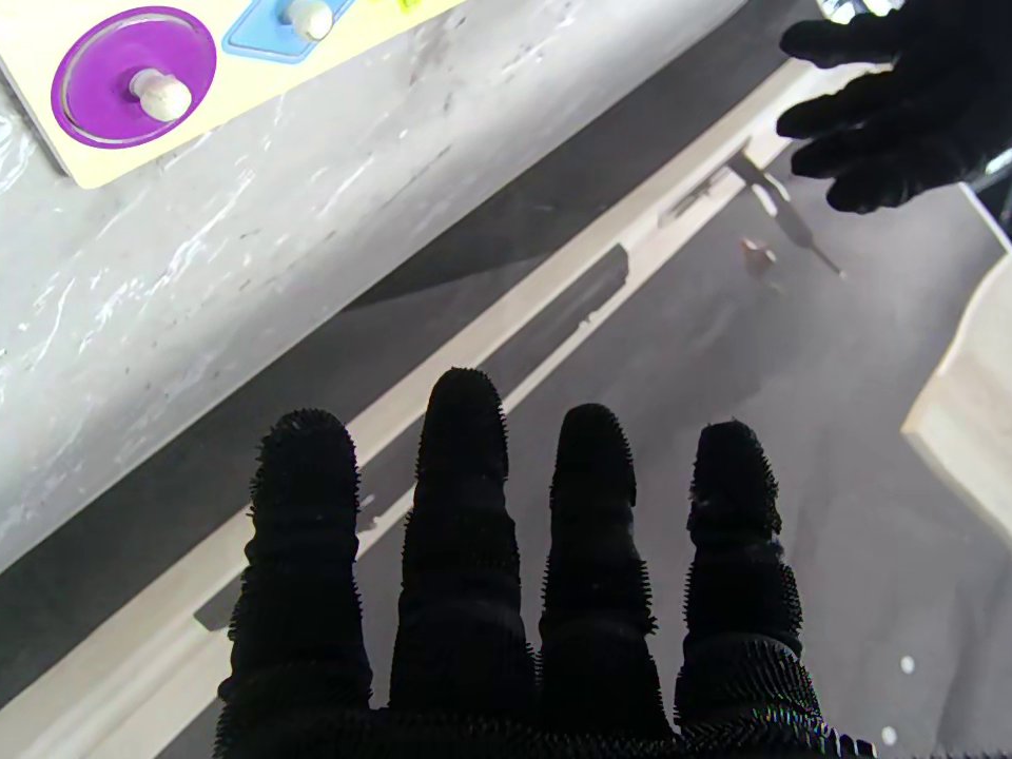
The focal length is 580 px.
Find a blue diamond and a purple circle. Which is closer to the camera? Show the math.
Blue diamond: pixel (278, 31), depth ≈ 19.2 cm
Purple circle: pixel (134, 77), depth ≈ 16.3 cm
Comparison: 16.3 < 19.2
Answer: purple circle
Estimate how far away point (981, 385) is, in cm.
93.4
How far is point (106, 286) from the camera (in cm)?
23.7
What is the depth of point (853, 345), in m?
0.824
